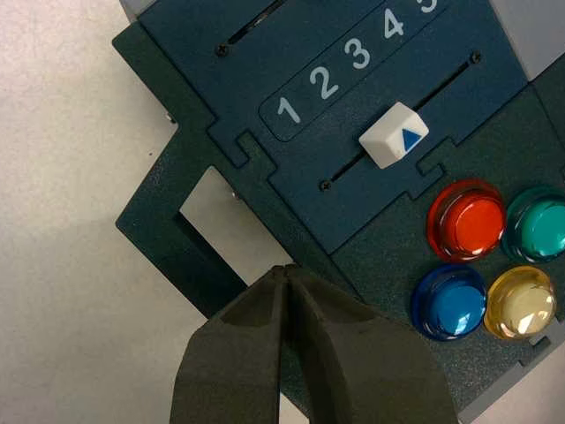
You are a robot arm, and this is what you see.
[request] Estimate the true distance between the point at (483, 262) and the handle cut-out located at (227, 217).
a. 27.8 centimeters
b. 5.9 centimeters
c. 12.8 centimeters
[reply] c
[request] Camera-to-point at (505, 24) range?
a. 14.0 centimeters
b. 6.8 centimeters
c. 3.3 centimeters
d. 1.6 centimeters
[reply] a
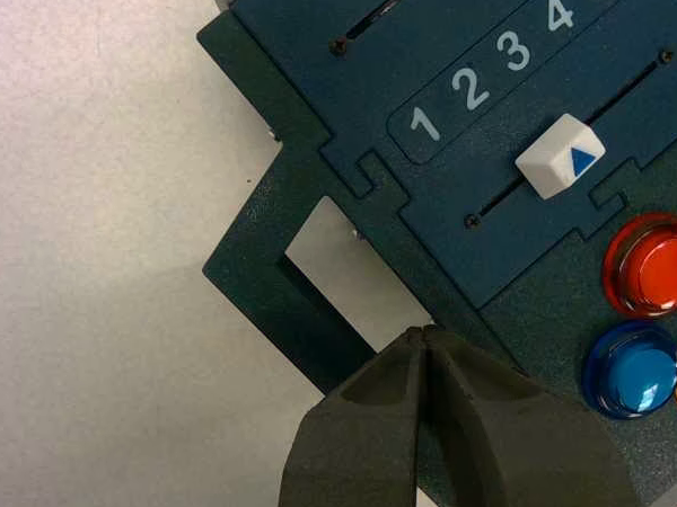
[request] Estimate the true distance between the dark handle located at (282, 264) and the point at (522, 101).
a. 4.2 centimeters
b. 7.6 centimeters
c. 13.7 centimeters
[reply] b
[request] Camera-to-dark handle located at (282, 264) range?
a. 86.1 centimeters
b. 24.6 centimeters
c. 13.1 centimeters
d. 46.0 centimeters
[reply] c
